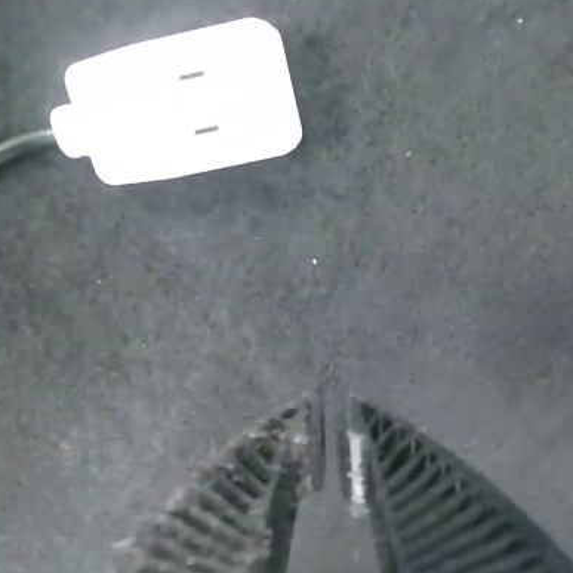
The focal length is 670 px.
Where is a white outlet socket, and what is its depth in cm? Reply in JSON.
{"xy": [179, 99], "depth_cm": 15.5}
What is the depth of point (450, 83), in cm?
17.5
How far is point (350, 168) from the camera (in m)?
0.179
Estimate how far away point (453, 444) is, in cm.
20.4
